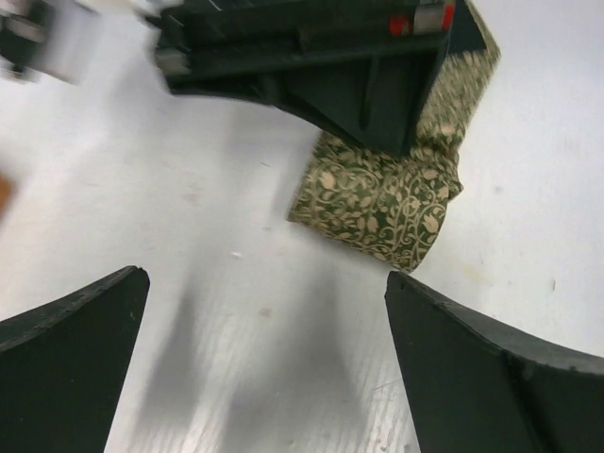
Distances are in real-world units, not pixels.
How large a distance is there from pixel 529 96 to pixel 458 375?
228 millimetres

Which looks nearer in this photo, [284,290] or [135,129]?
[284,290]

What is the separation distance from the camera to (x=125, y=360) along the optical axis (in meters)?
0.13

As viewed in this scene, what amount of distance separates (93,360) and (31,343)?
0.03 metres

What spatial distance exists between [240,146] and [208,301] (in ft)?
0.29

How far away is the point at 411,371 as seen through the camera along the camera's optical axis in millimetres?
122

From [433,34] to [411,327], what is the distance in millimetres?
94

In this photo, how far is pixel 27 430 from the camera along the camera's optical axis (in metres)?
0.08

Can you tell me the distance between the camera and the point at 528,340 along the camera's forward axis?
0.09 metres

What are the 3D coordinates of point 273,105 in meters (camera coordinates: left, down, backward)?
(0.011, -0.047, -0.160)

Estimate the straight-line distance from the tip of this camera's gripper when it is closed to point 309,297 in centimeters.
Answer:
6.3

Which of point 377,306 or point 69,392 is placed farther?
point 377,306

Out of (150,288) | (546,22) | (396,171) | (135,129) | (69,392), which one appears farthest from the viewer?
(546,22)

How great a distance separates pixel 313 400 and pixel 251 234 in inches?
3.44

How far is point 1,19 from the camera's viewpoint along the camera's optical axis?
13.1cm

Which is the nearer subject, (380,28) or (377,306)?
(380,28)

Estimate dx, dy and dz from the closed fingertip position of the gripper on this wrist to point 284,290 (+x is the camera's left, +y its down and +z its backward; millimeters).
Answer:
(-5, 13, -58)

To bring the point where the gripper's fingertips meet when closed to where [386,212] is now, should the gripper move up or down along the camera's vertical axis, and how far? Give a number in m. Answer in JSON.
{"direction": "up", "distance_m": 0.025}

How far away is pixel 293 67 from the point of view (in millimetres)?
141

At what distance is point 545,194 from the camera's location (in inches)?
9.34

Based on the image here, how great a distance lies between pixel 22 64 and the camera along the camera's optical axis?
143 mm

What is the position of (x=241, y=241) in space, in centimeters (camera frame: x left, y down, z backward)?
(3.2, 0.8, -21.3)

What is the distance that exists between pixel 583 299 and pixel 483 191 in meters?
0.07

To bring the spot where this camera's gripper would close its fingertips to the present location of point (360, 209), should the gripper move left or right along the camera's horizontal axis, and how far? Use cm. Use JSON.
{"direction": "right", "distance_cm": 3.9}

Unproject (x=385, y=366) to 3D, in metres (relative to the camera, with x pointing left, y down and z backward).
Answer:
(-0.040, 0.068, -0.199)

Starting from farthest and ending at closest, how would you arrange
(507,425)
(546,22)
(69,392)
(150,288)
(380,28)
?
(546,22)
(150,288)
(380,28)
(69,392)
(507,425)

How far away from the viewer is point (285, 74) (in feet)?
0.51
